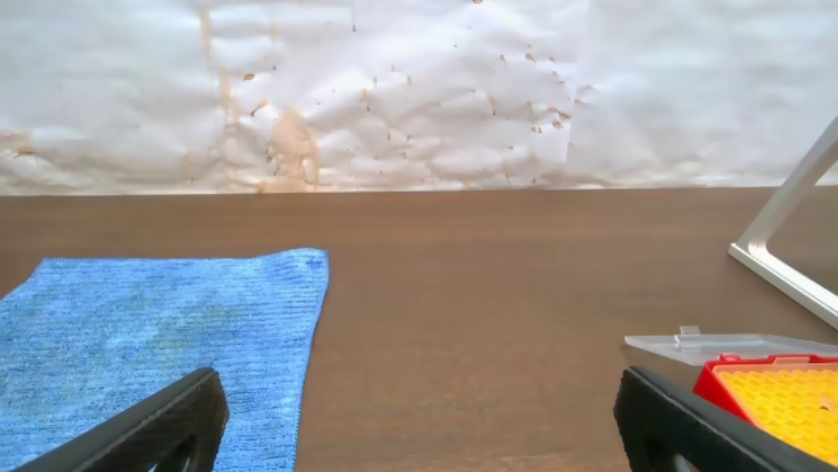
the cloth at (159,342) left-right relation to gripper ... left
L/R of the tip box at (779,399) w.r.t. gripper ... right
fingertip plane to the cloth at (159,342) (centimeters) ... 18.5
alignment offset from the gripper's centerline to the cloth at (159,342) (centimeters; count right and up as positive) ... [-21.8, -15.6]
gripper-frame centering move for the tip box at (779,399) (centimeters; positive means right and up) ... [20.2, -11.3]
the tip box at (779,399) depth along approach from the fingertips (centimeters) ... 11.4
